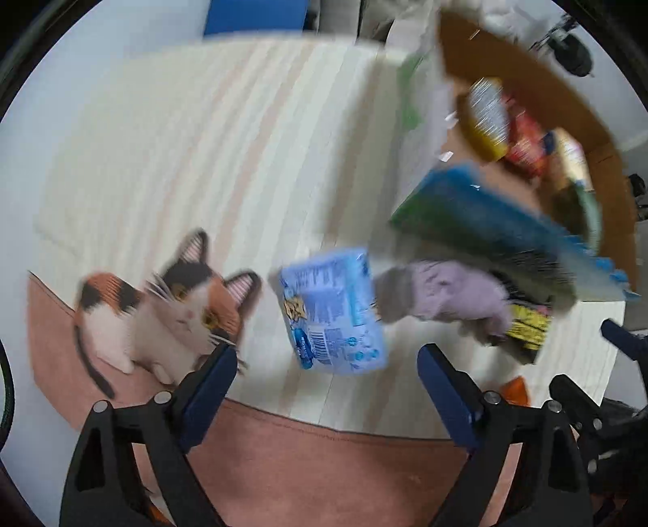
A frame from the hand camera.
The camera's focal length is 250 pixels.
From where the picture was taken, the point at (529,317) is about 14.5 cm away.
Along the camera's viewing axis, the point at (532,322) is 14.3 cm out.
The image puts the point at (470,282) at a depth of 15.9 cm.
